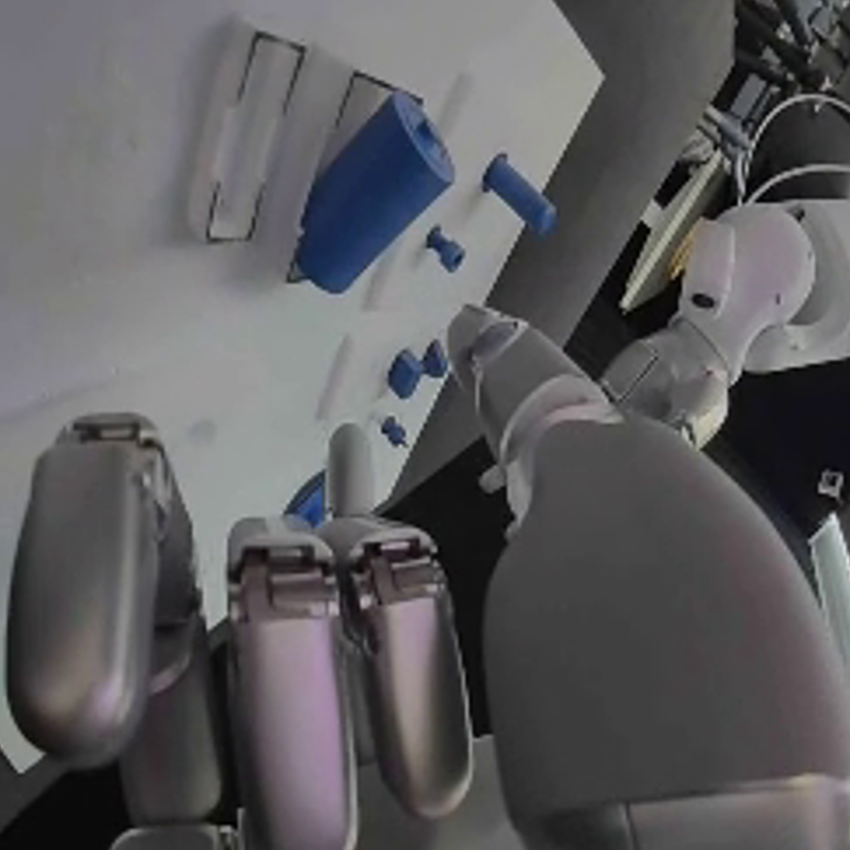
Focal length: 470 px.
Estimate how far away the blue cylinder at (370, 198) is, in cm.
14.9
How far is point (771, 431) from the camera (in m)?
2.34
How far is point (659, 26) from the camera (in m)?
0.31
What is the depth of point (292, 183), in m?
0.14
